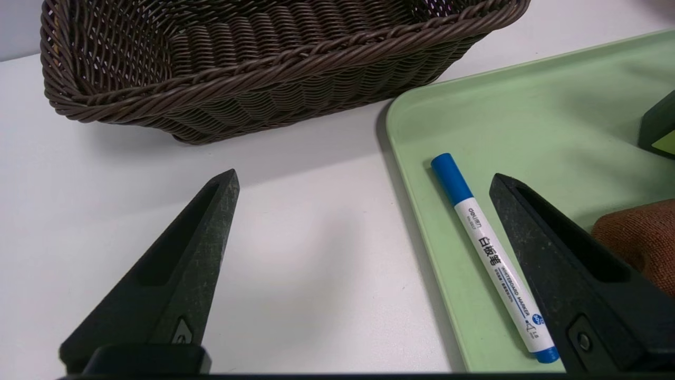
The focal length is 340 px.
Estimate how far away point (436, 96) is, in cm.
28.6
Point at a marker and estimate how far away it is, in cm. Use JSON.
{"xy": [490, 254], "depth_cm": 21.8}
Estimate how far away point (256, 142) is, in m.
0.288
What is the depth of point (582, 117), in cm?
26.8
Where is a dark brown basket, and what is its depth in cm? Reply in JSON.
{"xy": [263, 64], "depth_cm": 19.1}
